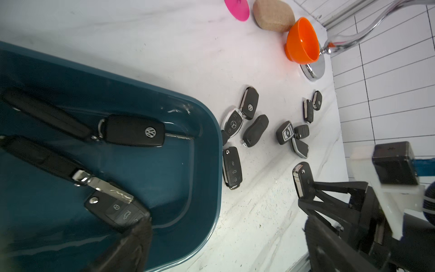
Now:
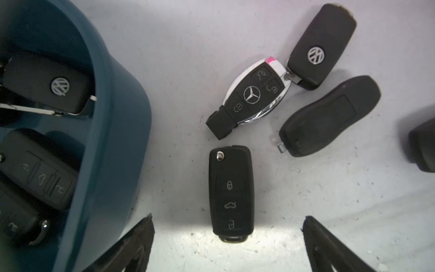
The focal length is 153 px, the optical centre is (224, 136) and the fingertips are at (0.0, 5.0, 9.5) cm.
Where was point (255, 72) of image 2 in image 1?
[232, 114]
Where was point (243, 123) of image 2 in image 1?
[231, 136]
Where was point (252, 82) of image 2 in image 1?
[232, 119]
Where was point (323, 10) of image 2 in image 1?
[249, 89]
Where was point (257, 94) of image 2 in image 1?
[235, 124]
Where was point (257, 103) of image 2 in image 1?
[235, 127]
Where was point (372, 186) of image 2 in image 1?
[270, 153]
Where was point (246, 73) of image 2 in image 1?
[229, 115]
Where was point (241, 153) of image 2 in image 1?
[234, 150]
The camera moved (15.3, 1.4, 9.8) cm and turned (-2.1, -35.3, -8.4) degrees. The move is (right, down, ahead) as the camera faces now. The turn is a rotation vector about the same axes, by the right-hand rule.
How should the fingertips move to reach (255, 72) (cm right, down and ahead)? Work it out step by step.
Match in image 1: (232, 114)
Lens distortion: small
Corrected for the turn = (232, 114) rotated by (2.1, 35.3, 8.4) degrees = (350, 111)
Shift in x = 350 − 255 = 95 px
Pixels from centre = 350 − 224 = 126 px
Depth = (focal length × move right − pixels from centre × move ahead) ÷ shift = (153 × 15.3 − 126 × 9.8) ÷ 95 = (2340.9 − 1234.8) ÷ 95 = 1106.1 ÷ 95 = 11.6 cm
Right of the camera ≈ 2.3 cm
Down from the camera ≈ -4.6 cm
From the fingertips = (right, down, depth) − fingertips = (2.3, -4.6, 11.6) − (0.0, 5.0, 9.5) = (2.3, -9.6, 2.1) cm
Between the fingers? no
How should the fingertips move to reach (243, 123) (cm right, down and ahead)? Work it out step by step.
Match in image 1: (231, 136)
Lens distortion: small
Corrected for the turn = (231, 136) rotated by (2.1, 35.3, 8.4) degrees = (343, 139)
Shift in x = 343 − 243 = 100 px
Pixels from centre = 343 − 224 = 119 px
Depth = (focal length × move right − pixels from centre × move ahead) ÷ shift = (153 × 15.3 − 119 × 9.8) ÷ 100 = (2340.9 − 1166.2) ÷ 100 = 1174.7 ÷ 100 = 11.7 cm
Right of the camera = (x − centre x) × depth ÷ focal length = (243 − 224) × 11.7 ÷ 153 = 1.5 cm
Down from the camera = (y − centre y) × depth ÷ focal length = (123 − 136) × 11.7 ÷ 153 = -1.0 cm
From the fingertips = (right, down, depth) − fingertips = (1.5, -1.0, 11.7) − (0.0, 5.0, 9.5) = (1.5, -6.0, 2.2) cm
Between the fingers? no
